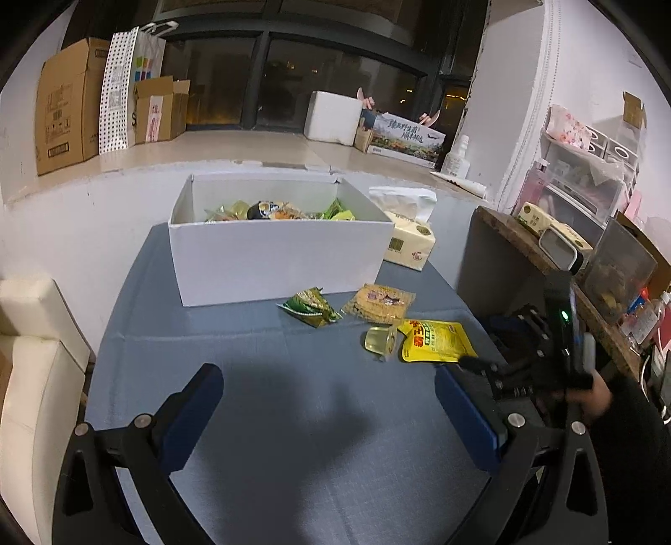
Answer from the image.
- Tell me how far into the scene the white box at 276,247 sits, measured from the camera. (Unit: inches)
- Somewhere near 11.6 inches.
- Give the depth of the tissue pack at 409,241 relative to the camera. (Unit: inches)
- That's 17.8 inches.
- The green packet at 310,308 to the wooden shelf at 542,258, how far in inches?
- approx 22.3 inches
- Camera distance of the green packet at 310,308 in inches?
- Somewhere near 12.2 inches.
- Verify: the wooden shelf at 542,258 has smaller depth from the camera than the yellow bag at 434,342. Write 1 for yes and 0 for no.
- 0
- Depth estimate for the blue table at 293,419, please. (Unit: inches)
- It's roughly 9.0 inches from the lens.
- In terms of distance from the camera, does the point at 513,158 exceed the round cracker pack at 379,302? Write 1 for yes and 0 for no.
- 1
